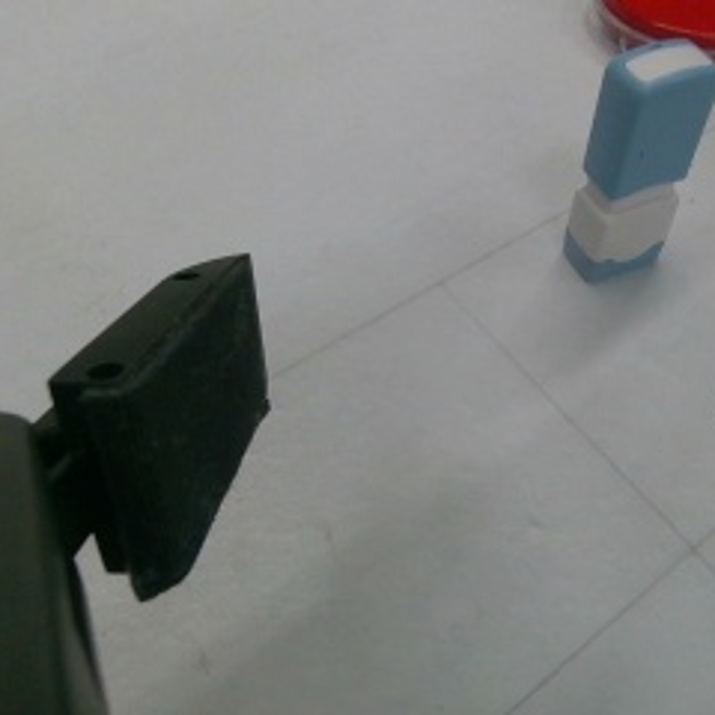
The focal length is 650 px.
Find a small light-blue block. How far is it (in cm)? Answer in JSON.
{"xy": [659, 84], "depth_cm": 13.2}
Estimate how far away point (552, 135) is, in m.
0.212
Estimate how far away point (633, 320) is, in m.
0.172
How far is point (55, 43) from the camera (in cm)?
23.8
